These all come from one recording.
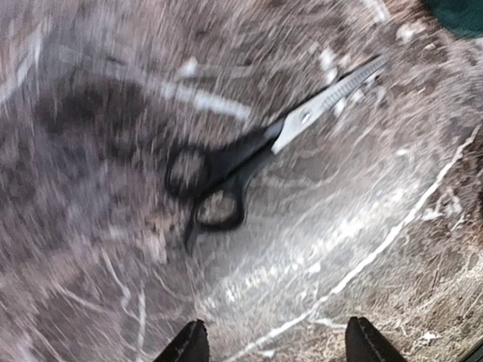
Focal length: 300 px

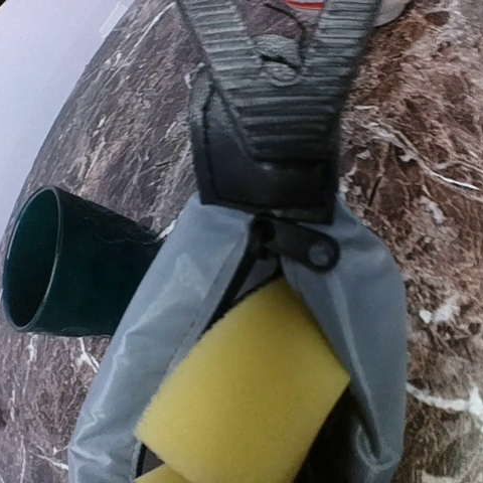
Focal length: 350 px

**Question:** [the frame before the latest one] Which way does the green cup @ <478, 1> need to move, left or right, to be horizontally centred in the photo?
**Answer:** left

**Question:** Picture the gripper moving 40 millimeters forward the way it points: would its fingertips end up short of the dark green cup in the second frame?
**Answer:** yes

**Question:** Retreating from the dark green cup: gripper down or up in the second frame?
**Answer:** down

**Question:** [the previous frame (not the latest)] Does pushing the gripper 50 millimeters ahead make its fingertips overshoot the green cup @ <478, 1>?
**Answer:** no

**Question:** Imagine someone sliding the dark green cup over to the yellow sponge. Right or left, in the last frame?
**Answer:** right

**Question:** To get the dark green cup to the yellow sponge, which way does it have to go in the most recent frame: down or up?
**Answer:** down

